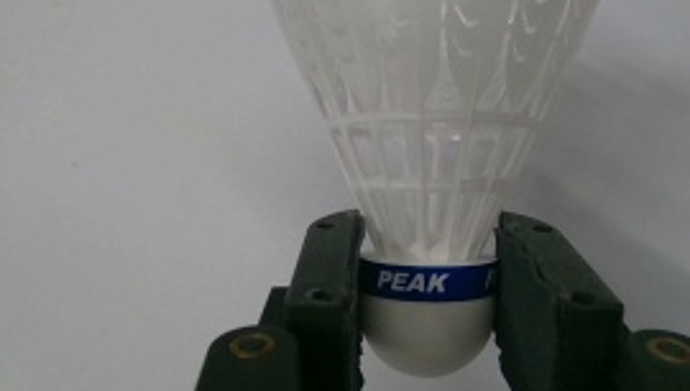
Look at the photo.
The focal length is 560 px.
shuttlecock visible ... YES.
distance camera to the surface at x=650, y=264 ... 0.132 meters.
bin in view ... NO.
